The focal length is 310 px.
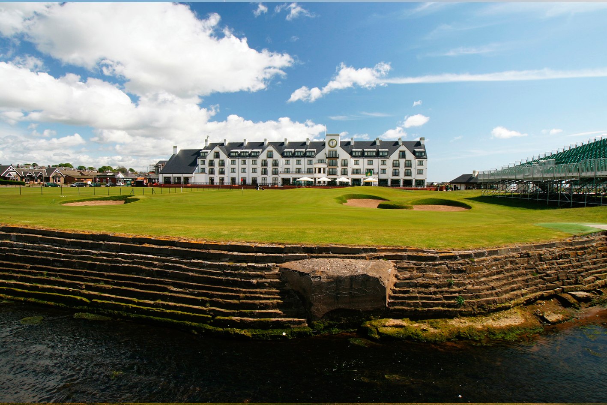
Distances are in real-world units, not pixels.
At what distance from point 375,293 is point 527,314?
18.6 feet

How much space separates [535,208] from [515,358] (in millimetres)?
27042

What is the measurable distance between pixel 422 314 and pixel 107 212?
19955 millimetres

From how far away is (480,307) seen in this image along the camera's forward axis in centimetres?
1030

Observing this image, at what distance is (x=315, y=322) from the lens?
9.67m

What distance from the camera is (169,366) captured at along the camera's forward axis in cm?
775

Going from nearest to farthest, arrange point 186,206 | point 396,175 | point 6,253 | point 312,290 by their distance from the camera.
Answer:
point 312,290 < point 6,253 < point 186,206 < point 396,175

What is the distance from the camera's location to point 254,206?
25.3m

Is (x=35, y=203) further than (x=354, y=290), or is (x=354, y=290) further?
(x=35, y=203)

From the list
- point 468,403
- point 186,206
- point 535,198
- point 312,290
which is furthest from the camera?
point 535,198

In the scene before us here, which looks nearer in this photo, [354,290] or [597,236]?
[354,290]

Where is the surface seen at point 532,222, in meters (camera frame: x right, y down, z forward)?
(13.92, 1.22, 18.72)

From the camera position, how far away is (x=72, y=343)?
8.61 m

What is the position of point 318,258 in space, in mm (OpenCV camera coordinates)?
(521, 1935, 10711)

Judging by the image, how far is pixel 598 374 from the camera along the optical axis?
25.1 feet

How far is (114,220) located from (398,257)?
14553 millimetres

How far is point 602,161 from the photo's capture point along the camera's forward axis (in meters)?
23.5

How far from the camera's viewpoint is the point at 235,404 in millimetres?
6504

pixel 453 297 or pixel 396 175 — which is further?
pixel 396 175

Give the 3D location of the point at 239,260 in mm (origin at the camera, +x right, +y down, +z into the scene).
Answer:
(-2220, 2026, 10719)

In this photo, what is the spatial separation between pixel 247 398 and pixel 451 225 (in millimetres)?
14061

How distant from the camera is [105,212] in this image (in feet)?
66.5

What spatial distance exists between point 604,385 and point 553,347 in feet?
5.38
